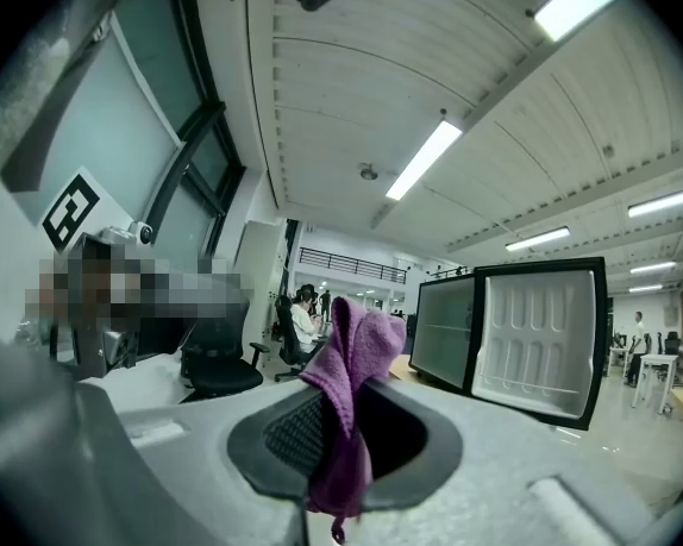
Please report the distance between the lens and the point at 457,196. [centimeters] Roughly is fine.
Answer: About 229 cm.
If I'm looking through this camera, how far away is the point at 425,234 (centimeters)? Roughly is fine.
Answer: About 365 cm.
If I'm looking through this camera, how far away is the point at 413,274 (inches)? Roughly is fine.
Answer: About 170 in.
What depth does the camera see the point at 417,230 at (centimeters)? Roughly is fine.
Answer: About 354 cm.
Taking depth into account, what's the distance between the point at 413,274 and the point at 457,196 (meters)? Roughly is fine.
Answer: About 2.36 m.
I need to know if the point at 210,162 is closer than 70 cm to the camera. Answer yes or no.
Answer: No.
